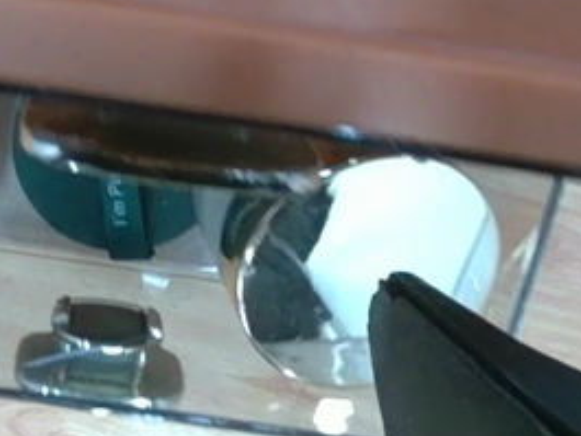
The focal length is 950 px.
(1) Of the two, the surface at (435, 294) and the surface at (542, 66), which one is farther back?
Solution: the surface at (435, 294)
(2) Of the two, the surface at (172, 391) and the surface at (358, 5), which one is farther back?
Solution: the surface at (172, 391)
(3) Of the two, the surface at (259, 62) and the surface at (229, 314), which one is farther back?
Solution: the surface at (229, 314)
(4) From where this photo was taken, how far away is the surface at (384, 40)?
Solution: 8.9 centimetres
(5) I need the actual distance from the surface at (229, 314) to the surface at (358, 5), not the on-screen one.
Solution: 17.8 centimetres
